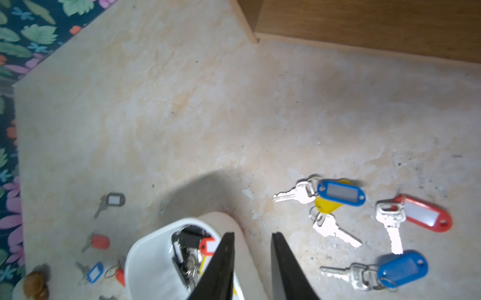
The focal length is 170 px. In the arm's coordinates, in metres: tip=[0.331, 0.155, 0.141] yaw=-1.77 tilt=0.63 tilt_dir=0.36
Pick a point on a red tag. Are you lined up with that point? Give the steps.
Red tag: pixel (425, 215)
Spot straight below the gripper: (283, 195)
Offset right in the image ~ 0.142 m
Offset up in the image ~ -0.009 m
Image right, in the arm's axes = (cos(yaw), sin(yaw)) = (cos(-1.77), sin(-1.77)) = (-0.198, -0.980)
Image up, in the arm's axes = (-sin(yaw), cos(yaw)) = (0.980, -0.198)
Move = offset right * image right + offset up * image up = 0.142 * (-0.198, -0.980) + (-0.009) * (0.980, -0.198) = (-0.037, -0.137) m
Goal = tip + move = (0.331, 0.155) + (-0.037, -0.137) = (0.294, 0.018) m
Length of the move = sqrt((-0.037)**2 + (-0.137)**2) = 0.142 m
Lined up (within 0.02 m)? 0.142 >= 0.02, so no
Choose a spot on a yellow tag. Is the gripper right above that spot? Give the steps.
Yellow tag: pixel (326, 206)
Spot straight below the gripper: (283, 195)
Offset right in the image ~ 0.051 m
Offset up in the image ~ -0.009 m
Image right, in the arm's axes = (cos(yaw), sin(yaw)) = (cos(-1.77), sin(-1.77)) = (-0.198, -0.980)
Image up, in the arm's axes = (-sin(yaw), cos(yaw)) = (0.980, -0.198)
Move = offset right * image right + offset up * image up = 0.051 * (-0.198, -0.980) + (-0.009) * (0.980, -0.198) = (-0.019, -0.048) m
Goal = tip + move = (0.331, 0.155) + (-0.019, -0.048) = (0.312, 0.107) m
Length of the move = sqrt((-0.019)**2 + (-0.048)**2) = 0.052 m
Lined up (within 0.02 m)? 0.052 >= 0.02, so no
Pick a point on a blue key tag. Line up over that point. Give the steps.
Blue key tag: pixel (406, 269)
Spot straight below the gripper: (283, 195)
Offset right in the image ~ 0.125 m
Offset up in the image ~ -0.062 m
Image right, in the arm's axes = (cos(yaw), sin(yaw)) = (cos(-1.77), sin(-1.77)) = (-0.198, -0.980)
Image up, in the arm's axes = (-sin(yaw), cos(yaw)) = (0.980, -0.198)
Move = offset right * image right + offset up * image up = 0.125 * (-0.198, -0.980) + (-0.062) * (0.980, -0.198) = (-0.086, -0.110) m
Goal = tip + move = (0.331, 0.155) + (-0.086, -0.110) = (0.245, 0.045) m
Length of the move = sqrt((-0.086)**2 + (-0.110)**2) = 0.140 m
Lined up already (within 0.02 m)? 0.140 >= 0.02, so no
